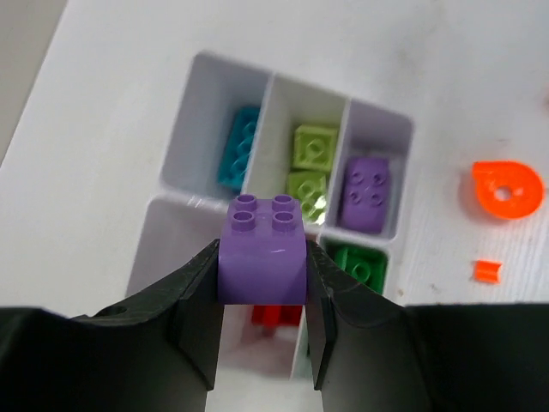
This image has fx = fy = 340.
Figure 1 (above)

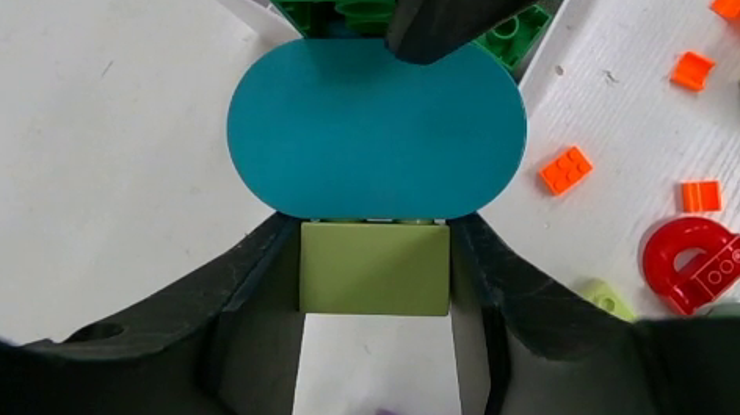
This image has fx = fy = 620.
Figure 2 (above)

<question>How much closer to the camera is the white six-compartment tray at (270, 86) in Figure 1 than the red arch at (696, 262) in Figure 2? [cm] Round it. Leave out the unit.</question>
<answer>9</answer>
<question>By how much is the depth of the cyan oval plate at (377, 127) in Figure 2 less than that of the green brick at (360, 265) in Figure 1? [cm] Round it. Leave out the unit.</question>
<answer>11</answer>
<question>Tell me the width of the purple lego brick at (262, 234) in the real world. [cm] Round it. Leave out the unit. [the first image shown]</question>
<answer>3</answer>
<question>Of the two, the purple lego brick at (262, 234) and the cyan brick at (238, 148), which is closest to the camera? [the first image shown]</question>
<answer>purple lego brick</answer>
